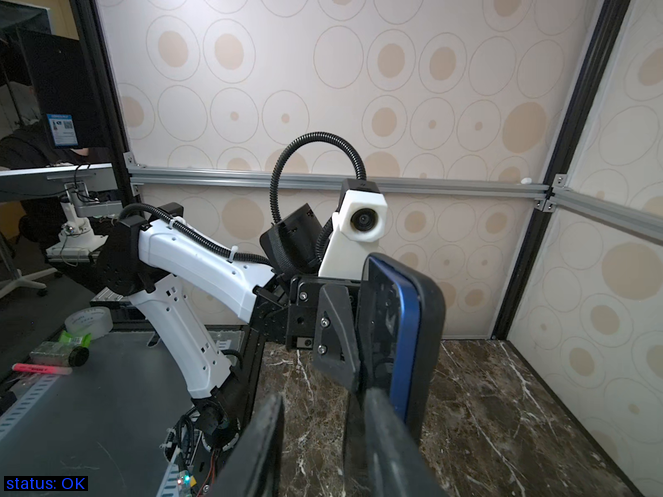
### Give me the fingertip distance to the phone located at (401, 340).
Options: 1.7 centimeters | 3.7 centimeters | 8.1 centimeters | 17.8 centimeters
3.7 centimeters

